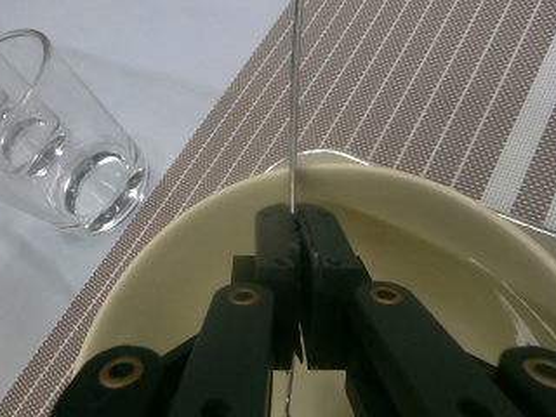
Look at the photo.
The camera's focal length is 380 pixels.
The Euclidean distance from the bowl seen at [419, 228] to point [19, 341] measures 204 millimeters.
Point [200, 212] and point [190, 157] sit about 111 millimeters from each other.
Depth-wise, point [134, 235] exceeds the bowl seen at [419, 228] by 95 millimeters.
